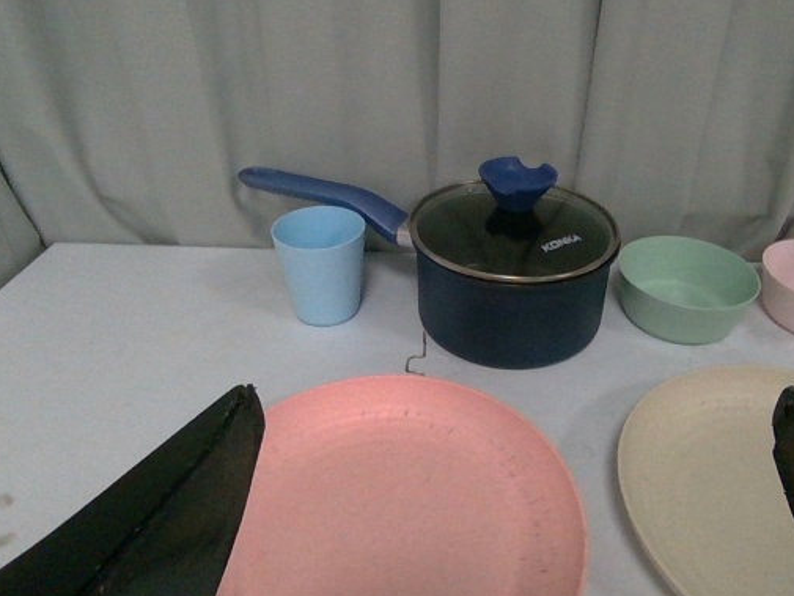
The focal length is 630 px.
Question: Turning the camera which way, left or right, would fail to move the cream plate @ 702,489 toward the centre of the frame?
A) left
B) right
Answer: A

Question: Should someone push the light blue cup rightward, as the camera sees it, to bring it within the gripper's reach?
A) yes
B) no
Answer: A

